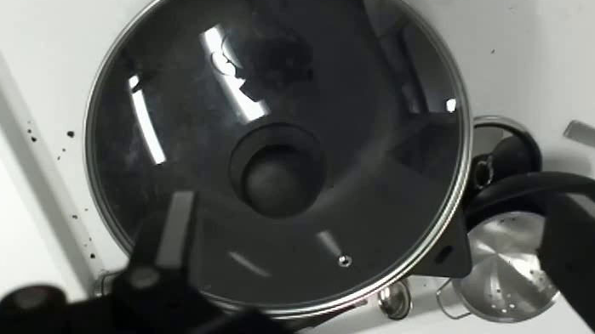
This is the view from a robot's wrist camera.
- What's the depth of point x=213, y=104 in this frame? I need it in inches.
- The camera is 15.8 in from point x=213, y=104.
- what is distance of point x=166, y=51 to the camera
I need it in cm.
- Roughly 39.1 cm from the viewpoint.
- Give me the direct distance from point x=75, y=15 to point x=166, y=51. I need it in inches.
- roughly 5.5 in
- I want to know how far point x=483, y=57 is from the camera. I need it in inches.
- The camera is 20.2 in from point x=483, y=57.
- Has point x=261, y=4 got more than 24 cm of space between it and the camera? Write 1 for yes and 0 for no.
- 1
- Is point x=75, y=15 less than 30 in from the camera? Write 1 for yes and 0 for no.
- 1
